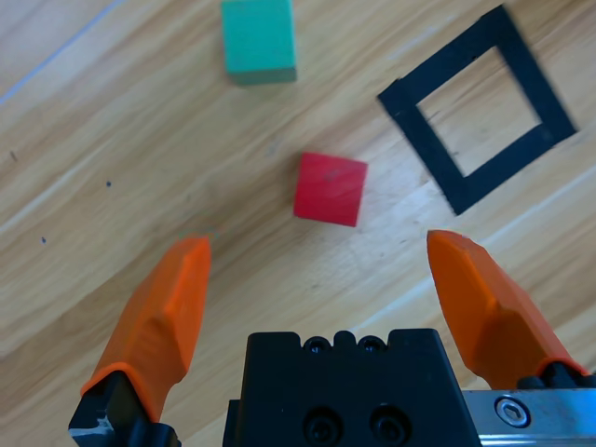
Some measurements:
Query: Suppose the wrist-camera picture is spun 180 degrees. Of the teal-green cube at [259, 44] or the small red cube at [330, 188], which ends up closer to the image's bottom?
Result: The teal-green cube.
Query: Treated as a south-up map, would the teal-green cube at [259, 44] lie to the south of the small red cube at [330, 188]?
Result: Yes.
